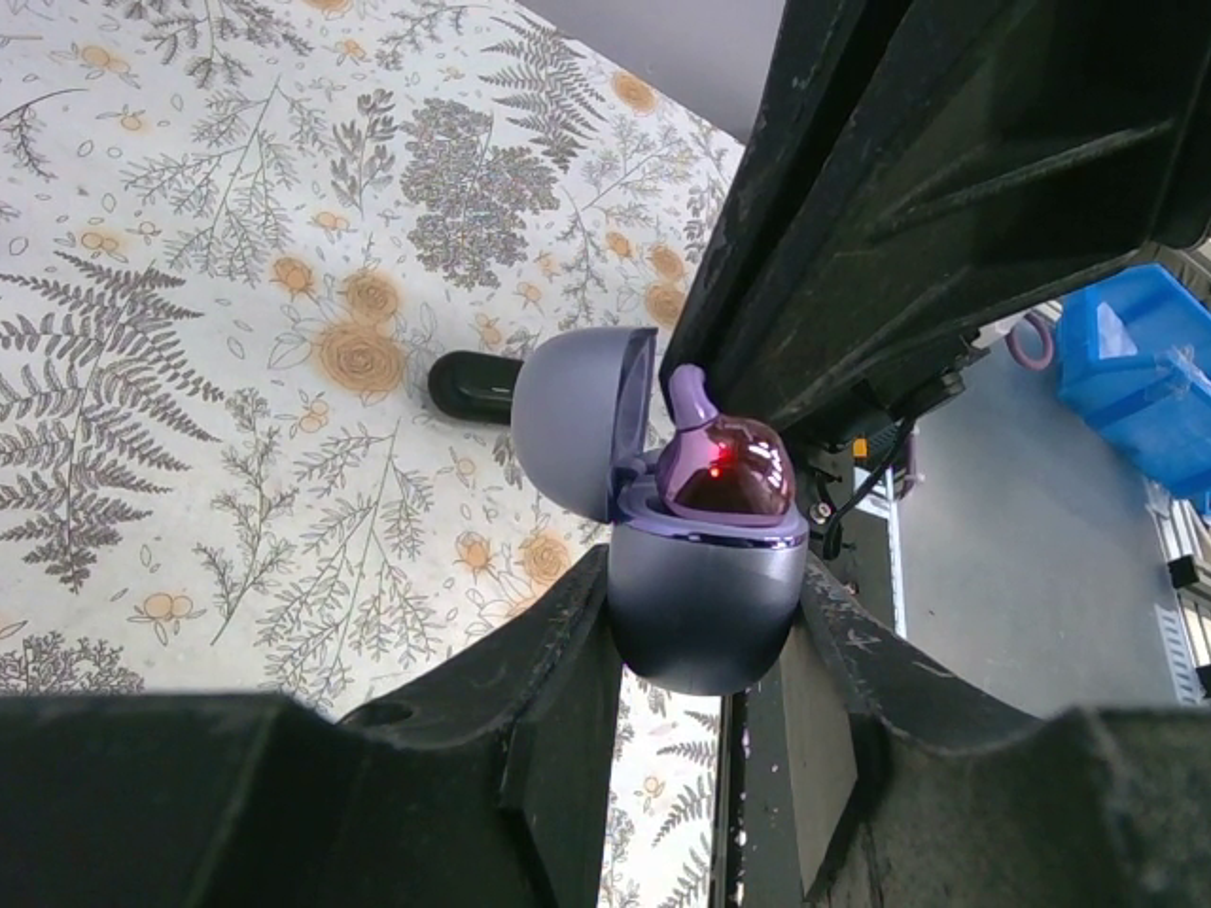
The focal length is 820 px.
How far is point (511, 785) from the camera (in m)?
0.070
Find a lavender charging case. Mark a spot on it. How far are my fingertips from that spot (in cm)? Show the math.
Where the fingertips would meet: pixel (699, 565), depth ≈ 14.9 cm
Lavender charging case: pixel (704, 576), depth ≈ 10.3 cm
Forward = object depth - fingertip depth = 10.3 - 14.9 = -4.6 cm
Right of the fingertips ≈ 0.1 cm
Down from the fingertips ≈ -0.4 cm
Distance = sqrt(forward^2 + right^2 + down^2) = sqrt((-4.6)^2 + 0.1^2 + (-0.4)^2) = 4.6 cm
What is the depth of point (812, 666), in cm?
10.6
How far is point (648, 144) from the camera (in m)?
0.642
